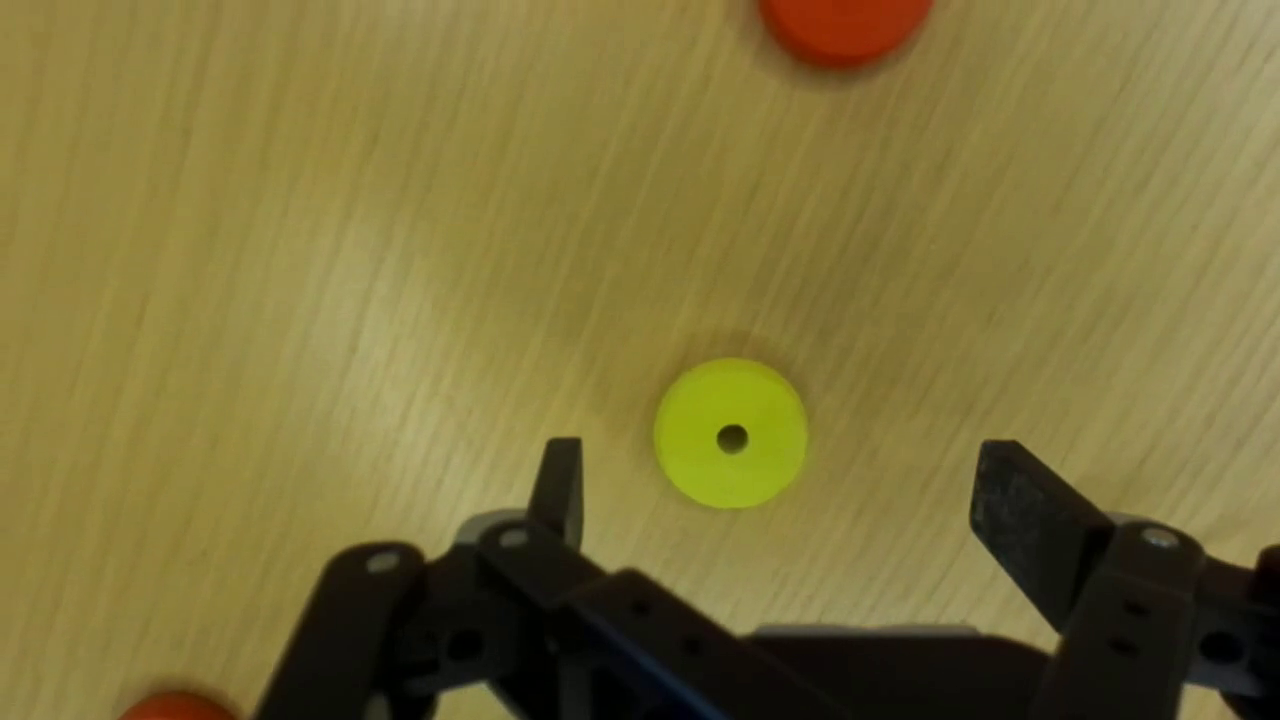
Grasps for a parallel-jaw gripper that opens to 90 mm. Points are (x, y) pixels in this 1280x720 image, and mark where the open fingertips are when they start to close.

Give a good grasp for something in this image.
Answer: [[613, 454], [847, 397]]

